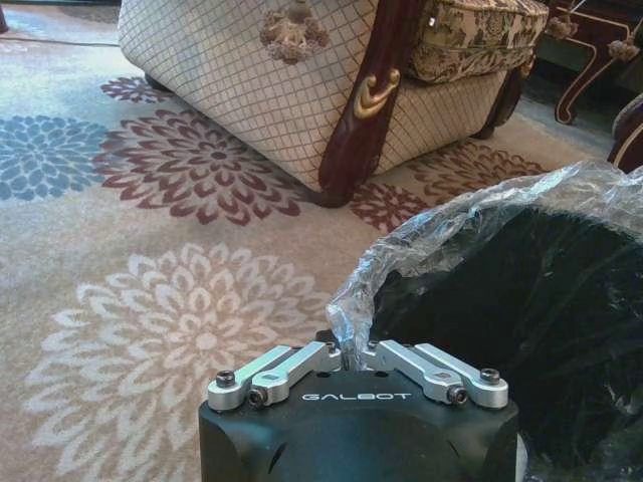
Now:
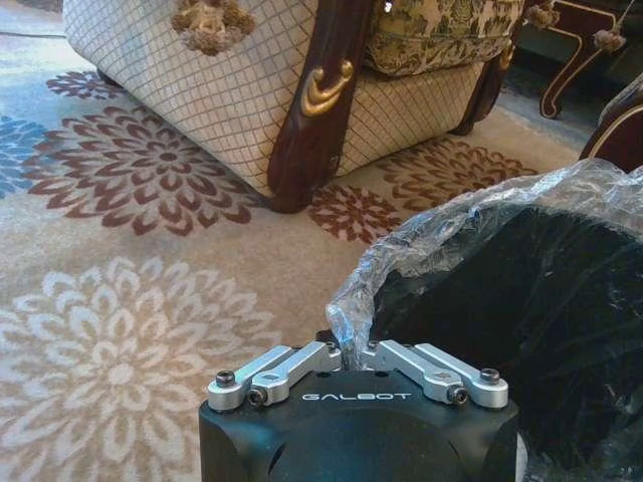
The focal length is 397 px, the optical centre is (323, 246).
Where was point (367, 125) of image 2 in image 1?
[404, 127]
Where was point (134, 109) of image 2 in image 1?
[182, 112]
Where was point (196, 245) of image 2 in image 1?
[255, 234]
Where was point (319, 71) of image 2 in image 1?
[373, 78]
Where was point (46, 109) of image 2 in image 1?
[105, 112]
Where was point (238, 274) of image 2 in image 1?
[295, 260]
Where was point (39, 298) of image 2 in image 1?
[127, 276]
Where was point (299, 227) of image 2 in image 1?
[344, 220]
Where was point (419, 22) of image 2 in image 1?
[458, 35]
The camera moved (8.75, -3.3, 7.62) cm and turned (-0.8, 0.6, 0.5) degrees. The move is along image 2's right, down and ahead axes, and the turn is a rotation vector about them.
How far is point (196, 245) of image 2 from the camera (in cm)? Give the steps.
Same point in image 1: (255, 234)
Lens distortion: small
Corrected for the turn = (255, 234) rotated by (0.8, -0.6, -0.5) degrees = (251, 229)
Shift in x = 251 - 196 = 55 px
Pixels from centre = 251 - 323 = -72 px
Depth = (focal length × move right - pixels from centre × move ahead) / shift = (397 × 8.75 - (-72) × 7.62) / 55 = (3473.75 - (-548.64)) / 55 = 4022.39 / 55 = 73.1 cm
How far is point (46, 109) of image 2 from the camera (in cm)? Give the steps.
Same point in image 1: (105, 112)
Lens distortion: small
Corrected for the turn = (105, 112) rotated by (0.8, -0.6, -0.5) degrees = (97, 107)
Shift in x = 97 - 46 = 51 px
Pixels from centre = 97 - 323 = -226 px
Depth = (focal length × move right - pixels from centre × move ahead) / shift = (397 × 8.75 - (-226) × 7.62) / 51 = (3473.75 - (-1722.12)) / 51 = 5195.87 / 51 = 101.9 cm
